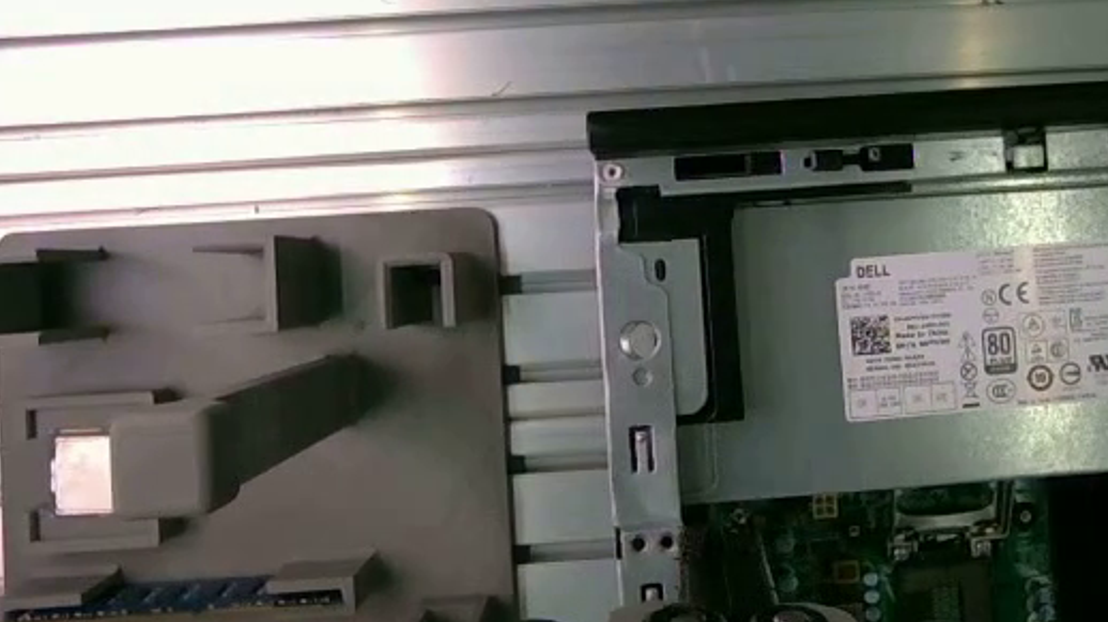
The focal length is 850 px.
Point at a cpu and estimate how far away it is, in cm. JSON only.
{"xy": [78, 469], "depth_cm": 35.2}
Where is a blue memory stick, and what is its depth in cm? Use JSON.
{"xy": [189, 591], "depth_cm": 35.4}
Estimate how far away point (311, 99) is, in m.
0.38
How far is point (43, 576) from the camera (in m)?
0.36
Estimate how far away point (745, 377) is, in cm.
22.1
